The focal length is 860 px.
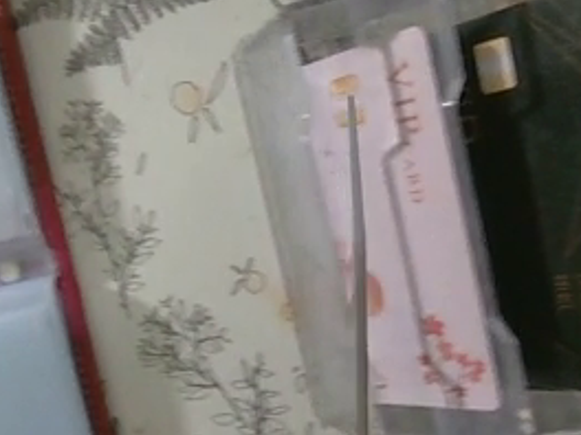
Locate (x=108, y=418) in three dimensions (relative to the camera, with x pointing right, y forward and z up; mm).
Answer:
(-51, 242, -57)

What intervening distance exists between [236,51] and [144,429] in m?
0.107

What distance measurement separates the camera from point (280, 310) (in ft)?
0.771

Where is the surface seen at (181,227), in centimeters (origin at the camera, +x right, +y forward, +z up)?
(-2.9, 23.6, -0.3)

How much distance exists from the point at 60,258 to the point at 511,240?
0.122m

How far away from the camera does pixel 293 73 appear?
8.50 inches

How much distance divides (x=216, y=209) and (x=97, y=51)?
0.171 feet

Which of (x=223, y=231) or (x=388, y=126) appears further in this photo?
(x=223, y=231)

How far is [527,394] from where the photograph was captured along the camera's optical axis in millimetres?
195

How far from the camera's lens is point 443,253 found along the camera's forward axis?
0.188 m

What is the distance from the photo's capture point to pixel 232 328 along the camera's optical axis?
23.7 centimetres

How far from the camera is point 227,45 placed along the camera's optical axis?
0.759 feet

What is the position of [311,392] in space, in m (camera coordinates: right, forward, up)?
(0.006, 0.235, -0.048)

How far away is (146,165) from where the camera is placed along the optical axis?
0.775ft

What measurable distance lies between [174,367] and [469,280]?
0.094 metres

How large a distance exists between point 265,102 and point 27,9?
0.068 metres

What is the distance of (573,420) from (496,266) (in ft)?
0.126

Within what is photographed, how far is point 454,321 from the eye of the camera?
0.190 meters

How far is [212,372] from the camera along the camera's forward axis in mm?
238
